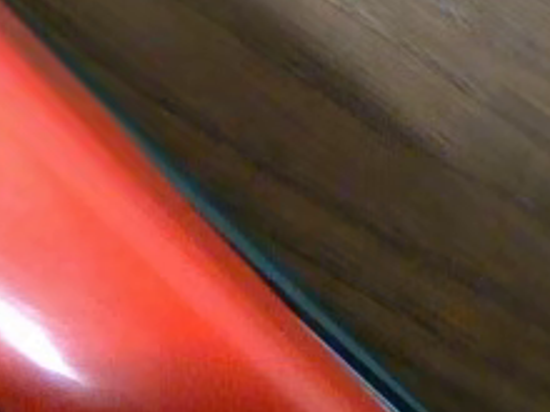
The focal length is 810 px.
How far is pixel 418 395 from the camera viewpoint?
4.12 inches

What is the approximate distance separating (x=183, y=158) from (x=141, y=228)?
0.102ft

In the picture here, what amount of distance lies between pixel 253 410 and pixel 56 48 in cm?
5.1

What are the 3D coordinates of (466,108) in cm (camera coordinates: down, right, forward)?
(-1.2, 2.4, 9.9)

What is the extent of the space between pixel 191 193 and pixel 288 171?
0.01 meters

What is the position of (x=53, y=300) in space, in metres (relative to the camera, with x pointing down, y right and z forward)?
(0.008, -0.018, 0.069)

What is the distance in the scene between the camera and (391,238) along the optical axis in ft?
0.33

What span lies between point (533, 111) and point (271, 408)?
5.3 centimetres

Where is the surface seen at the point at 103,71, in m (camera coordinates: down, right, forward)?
(-0.016, -0.020, 0.097)

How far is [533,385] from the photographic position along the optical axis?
4.14 inches

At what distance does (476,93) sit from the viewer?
99 millimetres

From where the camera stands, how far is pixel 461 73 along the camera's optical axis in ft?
0.32

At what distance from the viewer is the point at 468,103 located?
0.324ft

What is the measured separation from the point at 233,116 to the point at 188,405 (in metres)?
0.04

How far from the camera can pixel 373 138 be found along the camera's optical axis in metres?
0.10

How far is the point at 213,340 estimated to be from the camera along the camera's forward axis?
0.224 feet

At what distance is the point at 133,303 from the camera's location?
69 millimetres
